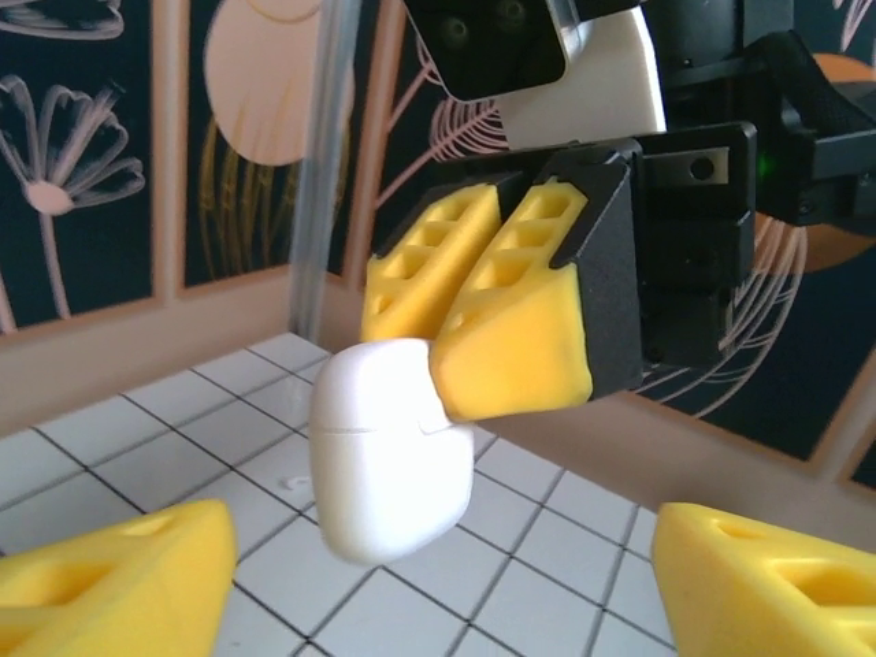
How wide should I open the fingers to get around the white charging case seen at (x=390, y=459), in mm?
Just about 35 millimetres.
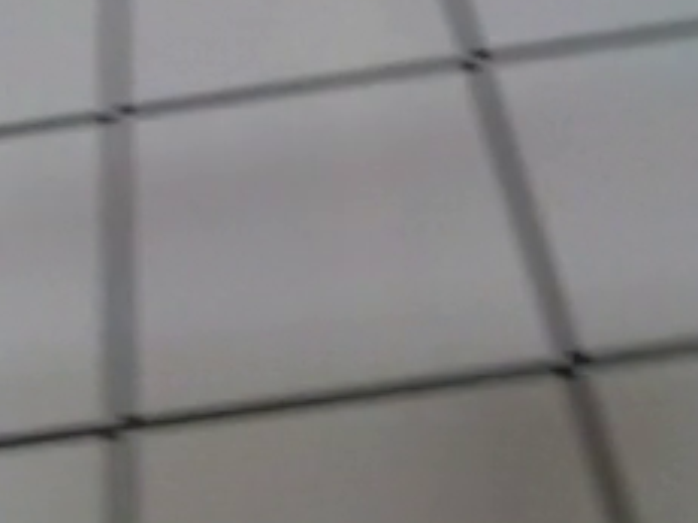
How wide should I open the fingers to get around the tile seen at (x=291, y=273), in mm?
Just about 90 millimetres.
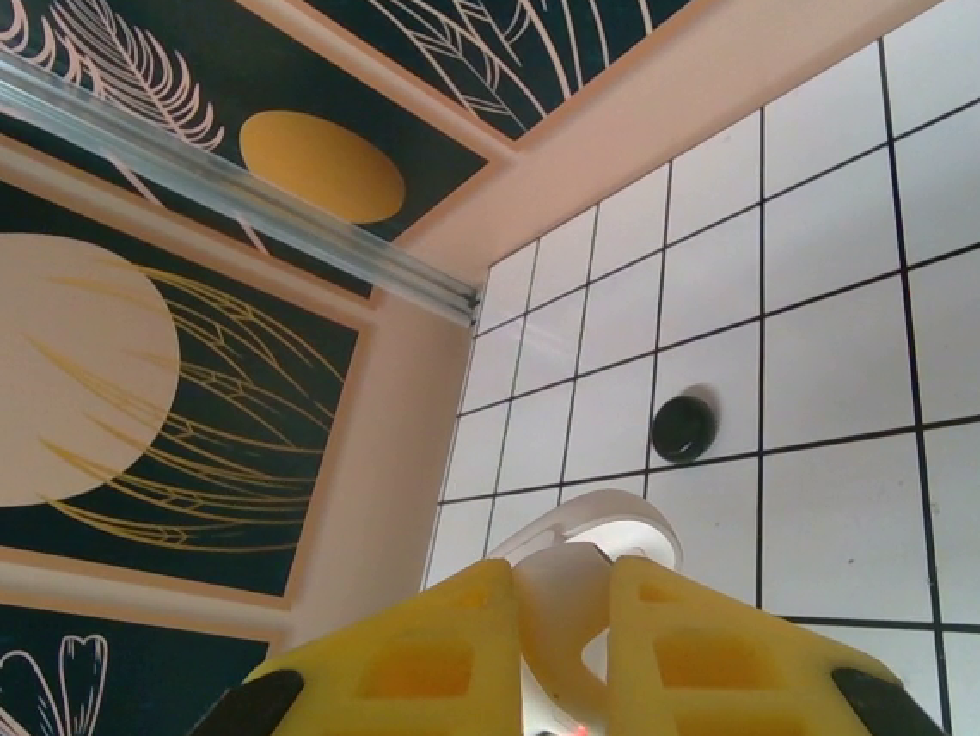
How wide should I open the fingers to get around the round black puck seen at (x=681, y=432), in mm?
Just about 50 millimetres.
